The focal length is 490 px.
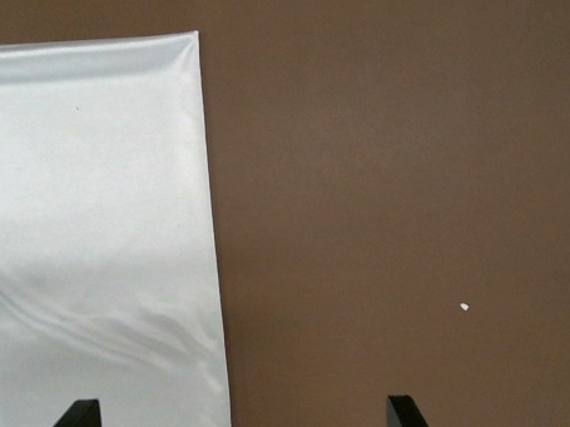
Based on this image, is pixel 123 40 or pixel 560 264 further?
pixel 560 264

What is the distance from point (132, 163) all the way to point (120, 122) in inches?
1.97

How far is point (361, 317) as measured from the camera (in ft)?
1.957

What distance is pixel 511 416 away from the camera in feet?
2.001

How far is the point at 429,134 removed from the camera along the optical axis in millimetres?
592

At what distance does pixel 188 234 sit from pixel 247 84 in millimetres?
192

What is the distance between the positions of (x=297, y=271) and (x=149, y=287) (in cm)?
18.0

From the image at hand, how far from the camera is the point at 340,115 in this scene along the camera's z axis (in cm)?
58.7

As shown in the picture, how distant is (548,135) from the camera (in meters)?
0.599

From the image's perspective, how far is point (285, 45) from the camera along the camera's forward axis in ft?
1.905

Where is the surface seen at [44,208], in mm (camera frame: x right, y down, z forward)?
(-287, -6, 572)

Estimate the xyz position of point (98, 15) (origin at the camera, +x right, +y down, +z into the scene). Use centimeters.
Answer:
(-21.9, -23.2, 56.8)

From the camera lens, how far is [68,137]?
1.870ft

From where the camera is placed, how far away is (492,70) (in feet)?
1.945

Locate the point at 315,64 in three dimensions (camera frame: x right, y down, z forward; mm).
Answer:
(36, -177, 583)

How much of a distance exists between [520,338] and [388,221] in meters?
0.226

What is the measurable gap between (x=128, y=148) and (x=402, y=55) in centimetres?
34.6

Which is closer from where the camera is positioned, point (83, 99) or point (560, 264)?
point (83, 99)

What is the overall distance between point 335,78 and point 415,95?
99 millimetres

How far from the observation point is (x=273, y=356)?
1.946 ft
